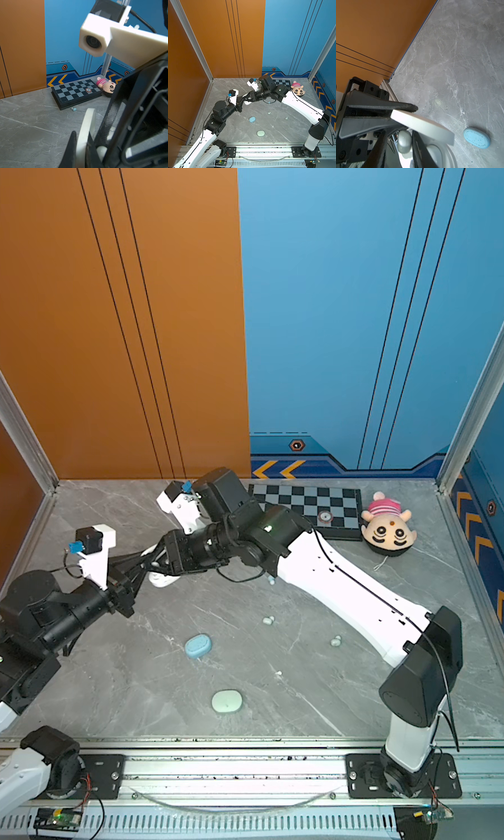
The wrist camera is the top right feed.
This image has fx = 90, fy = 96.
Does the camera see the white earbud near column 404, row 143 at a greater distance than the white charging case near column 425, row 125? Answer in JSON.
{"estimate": true}
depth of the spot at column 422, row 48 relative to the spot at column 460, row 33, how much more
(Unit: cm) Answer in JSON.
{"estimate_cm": 9.3}
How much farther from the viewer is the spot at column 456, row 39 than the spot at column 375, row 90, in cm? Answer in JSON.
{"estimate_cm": 26.8}
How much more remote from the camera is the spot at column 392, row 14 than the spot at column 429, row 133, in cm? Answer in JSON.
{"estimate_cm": 37.6}
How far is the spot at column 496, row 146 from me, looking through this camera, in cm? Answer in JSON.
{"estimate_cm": 30.1}
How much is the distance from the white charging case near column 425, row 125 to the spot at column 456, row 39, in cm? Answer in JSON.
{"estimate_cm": 41.9}
